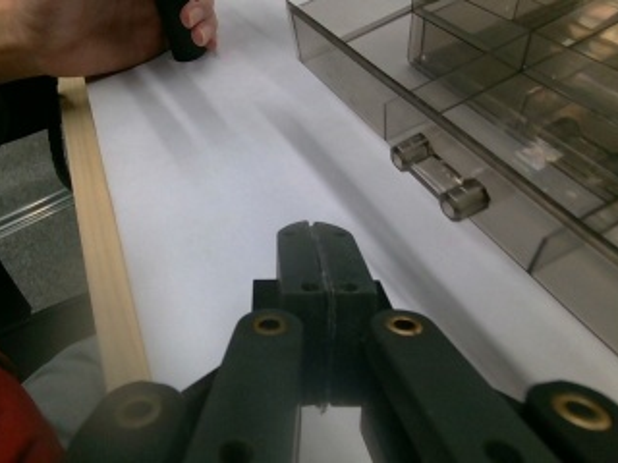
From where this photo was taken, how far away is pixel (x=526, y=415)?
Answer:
59 millimetres
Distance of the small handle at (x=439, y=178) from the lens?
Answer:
134 millimetres
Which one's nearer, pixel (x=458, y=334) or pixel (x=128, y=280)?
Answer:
pixel (x=458, y=334)
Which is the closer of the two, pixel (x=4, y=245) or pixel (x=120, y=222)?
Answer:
pixel (x=120, y=222)
